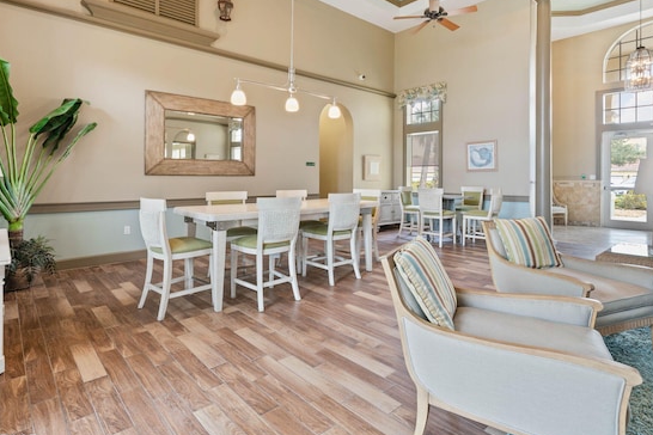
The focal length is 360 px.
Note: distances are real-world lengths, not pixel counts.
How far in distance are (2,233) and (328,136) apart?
6313 mm

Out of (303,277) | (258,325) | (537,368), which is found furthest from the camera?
(303,277)

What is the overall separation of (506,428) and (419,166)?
7.00 metres

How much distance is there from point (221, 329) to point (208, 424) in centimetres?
108

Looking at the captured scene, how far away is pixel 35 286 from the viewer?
12.0ft

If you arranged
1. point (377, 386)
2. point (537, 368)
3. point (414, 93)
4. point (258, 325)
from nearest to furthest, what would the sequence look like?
point (537, 368), point (377, 386), point (258, 325), point (414, 93)

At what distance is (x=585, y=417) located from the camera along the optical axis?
115 cm

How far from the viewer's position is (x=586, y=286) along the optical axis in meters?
2.02

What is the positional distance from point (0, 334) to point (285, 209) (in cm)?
198

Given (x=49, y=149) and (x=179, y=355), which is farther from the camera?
(x=49, y=149)

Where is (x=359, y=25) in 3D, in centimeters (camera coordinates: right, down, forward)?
(67, -391, 727)

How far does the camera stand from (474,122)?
6.91 m

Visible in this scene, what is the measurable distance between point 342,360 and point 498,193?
15.8 feet

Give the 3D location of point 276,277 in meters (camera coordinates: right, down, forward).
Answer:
(-0.54, 0.65, 3.92)

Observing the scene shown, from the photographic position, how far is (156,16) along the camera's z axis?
4580mm

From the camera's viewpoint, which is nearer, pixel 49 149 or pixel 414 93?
pixel 49 149

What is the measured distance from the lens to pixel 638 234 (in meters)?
7.18

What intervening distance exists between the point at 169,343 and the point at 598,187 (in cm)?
942

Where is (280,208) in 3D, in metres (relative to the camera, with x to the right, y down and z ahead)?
(-0.40, -0.08, 3.15)

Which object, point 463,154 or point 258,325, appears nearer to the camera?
point 258,325

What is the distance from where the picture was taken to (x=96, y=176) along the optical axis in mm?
4429

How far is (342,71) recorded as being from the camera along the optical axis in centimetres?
703

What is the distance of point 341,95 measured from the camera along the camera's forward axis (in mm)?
7079
